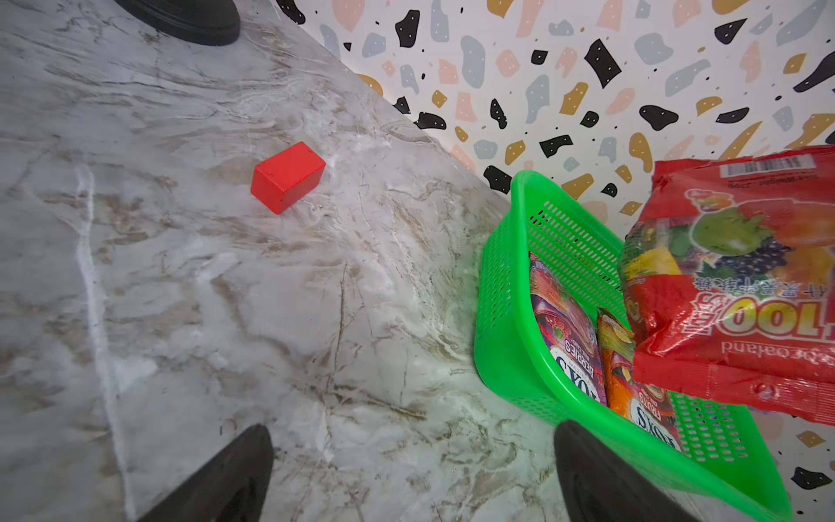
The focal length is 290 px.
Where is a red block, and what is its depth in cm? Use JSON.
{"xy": [288, 175], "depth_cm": 23.3}
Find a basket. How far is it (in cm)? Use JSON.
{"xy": [723, 466], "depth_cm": 31.9}
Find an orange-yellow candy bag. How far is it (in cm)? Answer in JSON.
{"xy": [639, 401], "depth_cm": 30.7}
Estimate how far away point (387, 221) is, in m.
0.31
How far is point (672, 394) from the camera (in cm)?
38.4
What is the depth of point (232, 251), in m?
0.21
